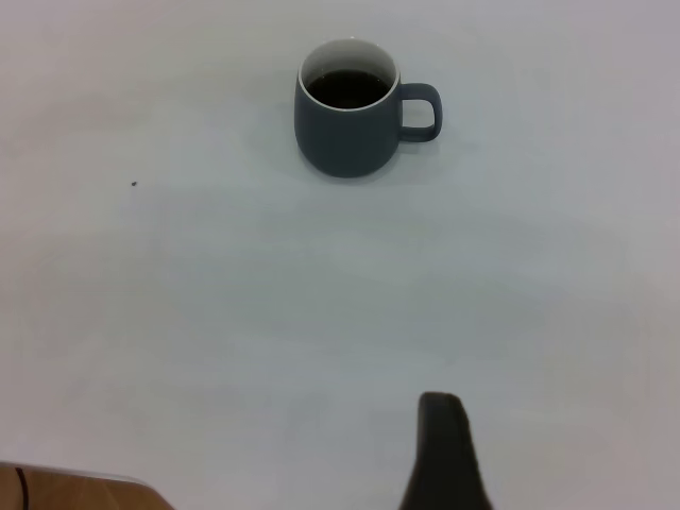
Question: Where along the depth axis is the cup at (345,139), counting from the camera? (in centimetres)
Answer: 51.7 centimeters

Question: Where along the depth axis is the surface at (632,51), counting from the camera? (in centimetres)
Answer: 64.3 centimeters

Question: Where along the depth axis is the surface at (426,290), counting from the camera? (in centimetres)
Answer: 51.3 centimeters

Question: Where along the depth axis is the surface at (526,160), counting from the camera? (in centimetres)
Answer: 57.6 centimeters

